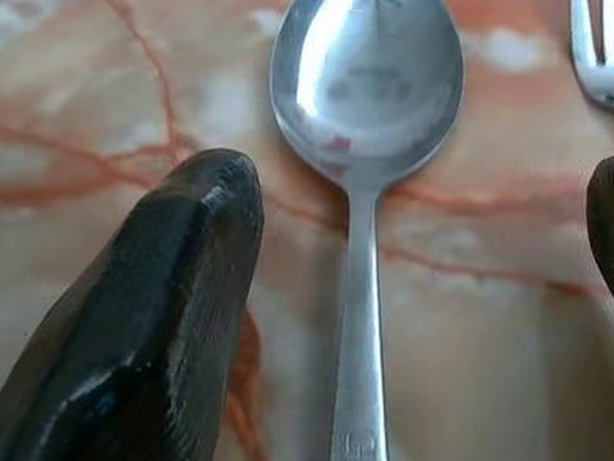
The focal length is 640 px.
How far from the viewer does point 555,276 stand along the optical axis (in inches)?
4.32

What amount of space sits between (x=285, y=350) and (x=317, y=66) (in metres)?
0.061

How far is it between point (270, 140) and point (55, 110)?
0.050 meters

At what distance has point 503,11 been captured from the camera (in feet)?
0.500

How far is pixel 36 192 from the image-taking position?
0.420ft

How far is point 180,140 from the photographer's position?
133 mm

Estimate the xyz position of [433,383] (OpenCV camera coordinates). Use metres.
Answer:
(0.019, 0.023, 0.097)

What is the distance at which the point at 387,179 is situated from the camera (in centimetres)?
12.0

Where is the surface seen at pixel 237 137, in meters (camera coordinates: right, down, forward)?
(-0.015, -0.020, 0.133)

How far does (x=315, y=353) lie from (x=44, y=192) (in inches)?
2.57

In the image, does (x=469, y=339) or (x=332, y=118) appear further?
(x=332, y=118)

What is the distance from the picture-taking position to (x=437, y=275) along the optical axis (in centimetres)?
11.0

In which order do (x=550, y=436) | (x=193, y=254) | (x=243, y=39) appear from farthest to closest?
1. (x=243, y=39)
2. (x=550, y=436)
3. (x=193, y=254)

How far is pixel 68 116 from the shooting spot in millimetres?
141

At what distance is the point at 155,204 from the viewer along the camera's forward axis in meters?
0.075

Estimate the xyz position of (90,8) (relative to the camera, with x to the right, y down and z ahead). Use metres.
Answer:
(-0.057, -0.059, 0.167)

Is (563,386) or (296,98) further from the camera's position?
(296,98)

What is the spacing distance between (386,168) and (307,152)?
0.64 inches

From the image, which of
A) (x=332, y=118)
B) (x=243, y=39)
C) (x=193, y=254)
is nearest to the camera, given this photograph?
(x=193, y=254)

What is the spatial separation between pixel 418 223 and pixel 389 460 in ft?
0.144

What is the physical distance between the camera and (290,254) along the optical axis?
11.5 centimetres

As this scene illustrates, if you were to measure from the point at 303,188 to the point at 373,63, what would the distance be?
31mm

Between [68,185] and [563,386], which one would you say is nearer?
[563,386]
